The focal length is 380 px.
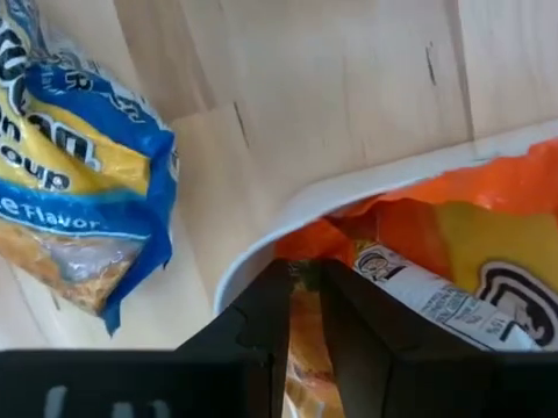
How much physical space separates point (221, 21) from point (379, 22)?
0.202 feet

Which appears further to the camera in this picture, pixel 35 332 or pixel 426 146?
pixel 35 332

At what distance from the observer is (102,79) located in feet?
0.423

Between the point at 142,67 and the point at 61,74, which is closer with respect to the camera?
the point at 61,74

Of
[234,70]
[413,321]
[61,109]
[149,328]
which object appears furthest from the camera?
[149,328]

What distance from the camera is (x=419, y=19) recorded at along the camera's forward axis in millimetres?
145

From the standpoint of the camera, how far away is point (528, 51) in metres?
0.145

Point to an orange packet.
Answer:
(500, 243)

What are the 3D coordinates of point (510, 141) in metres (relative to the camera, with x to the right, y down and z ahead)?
(0.091, -0.027, 0.151)

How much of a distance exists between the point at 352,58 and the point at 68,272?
0.140 meters

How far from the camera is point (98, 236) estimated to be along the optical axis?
5.27 inches

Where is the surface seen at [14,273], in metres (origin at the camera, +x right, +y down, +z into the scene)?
(-0.137, 0.034, 0.192)

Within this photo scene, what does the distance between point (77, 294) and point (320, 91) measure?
13.0 cm

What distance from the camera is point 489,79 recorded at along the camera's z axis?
149 mm

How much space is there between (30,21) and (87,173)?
5.1 cm

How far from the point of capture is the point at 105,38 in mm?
156

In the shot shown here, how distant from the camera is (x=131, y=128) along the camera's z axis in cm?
11.3

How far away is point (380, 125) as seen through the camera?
157 millimetres
